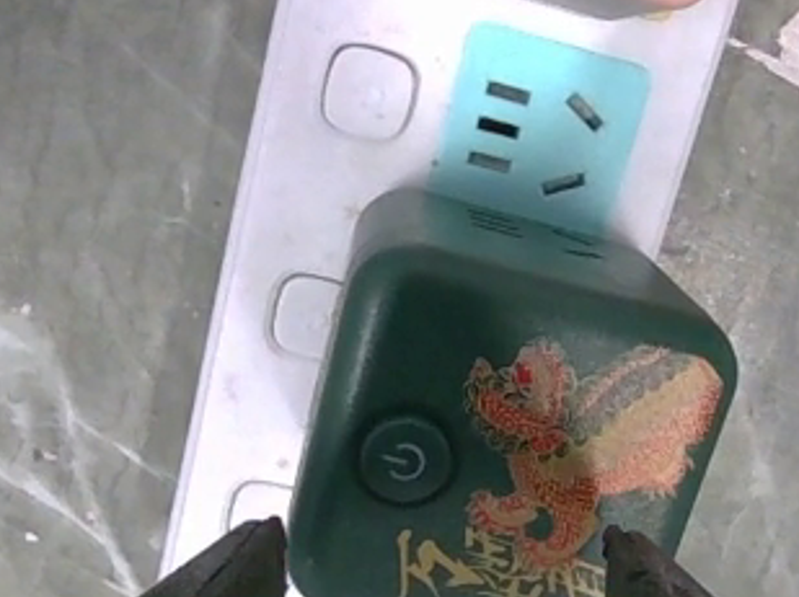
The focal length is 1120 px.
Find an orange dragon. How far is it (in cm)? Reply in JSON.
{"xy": [593, 440], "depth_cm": 15.8}
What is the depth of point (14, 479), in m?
0.245
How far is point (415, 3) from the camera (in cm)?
19.2
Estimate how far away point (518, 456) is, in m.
0.157
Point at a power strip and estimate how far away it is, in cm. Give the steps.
Pixel: (373, 99)
Endpoints: (252, 129), (669, 219)
Span in the image = √((669 − 252)² + (219 − 129)²) = 427 px
True span ≈ 7.7 cm
Depth = focal length × true span ÷ span in the image = 1120 × 7.7 ÷ 427 = 20.2 cm
